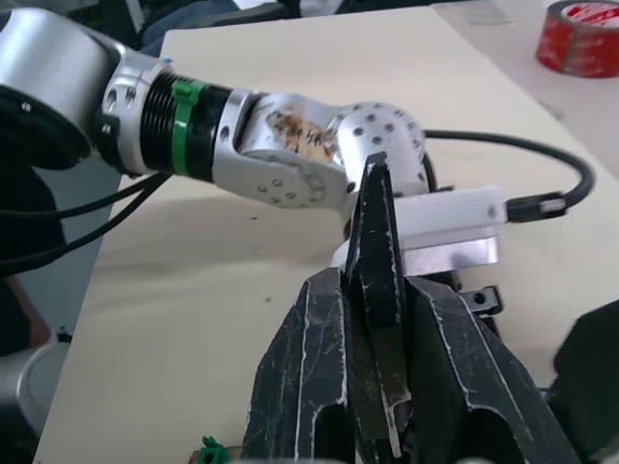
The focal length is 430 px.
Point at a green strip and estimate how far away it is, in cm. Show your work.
Location: (186, 92)
Endpoints: (172, 164), (190, 81)
Size in the image = √((190 − 172)² + (164 − 81)²) = 85 px
Physical size ≈ 4.5 cm
Distance = focal length × physical size ÷ size in the image = 430 × 4.5 ÷ 85 = 22.8 cm
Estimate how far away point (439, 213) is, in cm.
15.2
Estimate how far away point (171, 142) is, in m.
0.225
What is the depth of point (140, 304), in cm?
24.5
